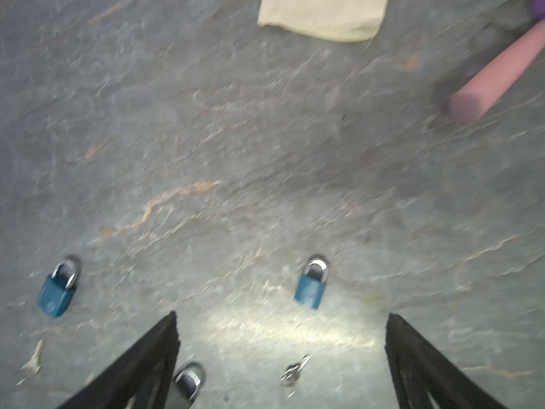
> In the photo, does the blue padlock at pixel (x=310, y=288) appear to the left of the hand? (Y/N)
N
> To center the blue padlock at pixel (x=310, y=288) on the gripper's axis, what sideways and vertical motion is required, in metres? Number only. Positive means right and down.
[0.030, 0.083]
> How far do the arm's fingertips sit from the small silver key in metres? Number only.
0.174
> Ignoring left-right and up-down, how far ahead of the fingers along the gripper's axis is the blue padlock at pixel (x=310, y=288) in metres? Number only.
0.095
